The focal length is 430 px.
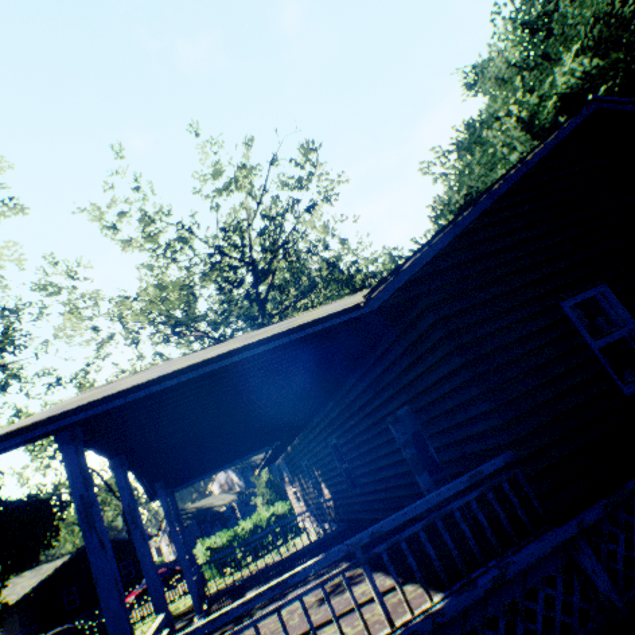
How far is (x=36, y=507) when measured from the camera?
168ft

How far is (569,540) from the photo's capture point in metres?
5.28

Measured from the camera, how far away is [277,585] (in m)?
4.51

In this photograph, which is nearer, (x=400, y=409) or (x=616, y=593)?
(x=616, y=593)

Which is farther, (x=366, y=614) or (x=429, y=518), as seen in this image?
(x=366, y=614)

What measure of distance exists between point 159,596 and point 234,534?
23.4m

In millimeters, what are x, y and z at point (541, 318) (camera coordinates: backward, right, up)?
(-6640, 3367, -17)

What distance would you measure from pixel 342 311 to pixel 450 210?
1120 inches

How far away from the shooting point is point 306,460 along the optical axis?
16.8 m

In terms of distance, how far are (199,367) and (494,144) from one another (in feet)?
88.3

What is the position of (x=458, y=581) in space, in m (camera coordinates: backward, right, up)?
(-5.37, 1.74, -3.29)

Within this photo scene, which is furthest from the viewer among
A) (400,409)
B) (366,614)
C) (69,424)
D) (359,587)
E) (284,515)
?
(284,515)

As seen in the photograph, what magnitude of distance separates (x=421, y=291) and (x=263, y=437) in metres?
8.06

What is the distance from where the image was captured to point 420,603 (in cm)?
525

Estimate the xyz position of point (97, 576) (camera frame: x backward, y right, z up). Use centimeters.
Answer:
(-418, -221, -260)

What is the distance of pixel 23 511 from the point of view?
171 ft

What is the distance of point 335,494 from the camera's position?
570 inches

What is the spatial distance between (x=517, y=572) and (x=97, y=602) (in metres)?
46.0

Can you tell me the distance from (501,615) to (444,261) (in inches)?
181

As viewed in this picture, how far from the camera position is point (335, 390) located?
10.9 metres

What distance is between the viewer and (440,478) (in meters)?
15.0

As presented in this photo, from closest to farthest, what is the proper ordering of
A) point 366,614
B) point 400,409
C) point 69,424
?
1. point 69,424
2. point 366,614
3. point 400,409

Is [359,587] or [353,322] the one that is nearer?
[353,322]
